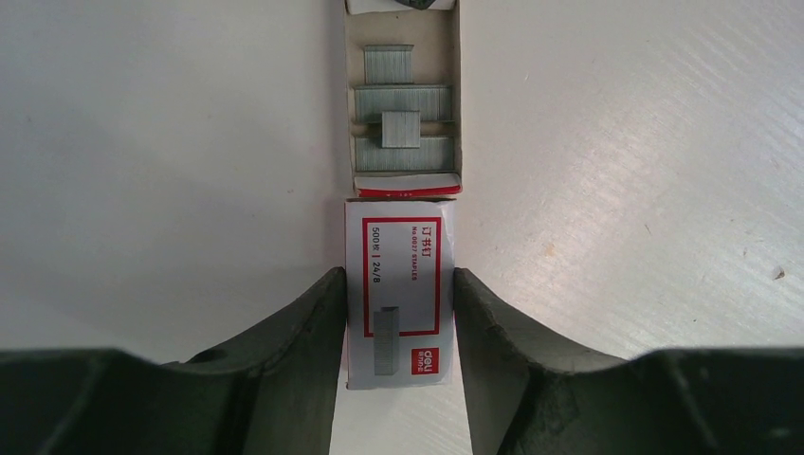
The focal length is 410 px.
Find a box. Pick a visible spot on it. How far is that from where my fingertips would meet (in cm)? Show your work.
Where the fingertips would meet: at (399, 278), depth ≈ 14.9 cm
Box: at (400, 237), depth ≈ 13.7 cm
Ahead = object depth − fingertip depth = 13.7 − 14.9 = -1.2 cm
Right of the fingertips ≈ 0.1 cm
Down from the fingertips ≈ -1.5 cm
Straight-line distance = √(ahead² + right² + down²) = √((-1.2)² + 0.1² + (-1.5)²) = 1.9 cm
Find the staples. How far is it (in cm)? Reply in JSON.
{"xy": [403, 102], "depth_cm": 14.5}
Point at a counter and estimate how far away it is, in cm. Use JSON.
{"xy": [616, 190], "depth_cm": 15.7}
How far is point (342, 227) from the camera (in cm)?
15.0
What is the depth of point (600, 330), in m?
0.165
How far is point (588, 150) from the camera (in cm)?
15.4
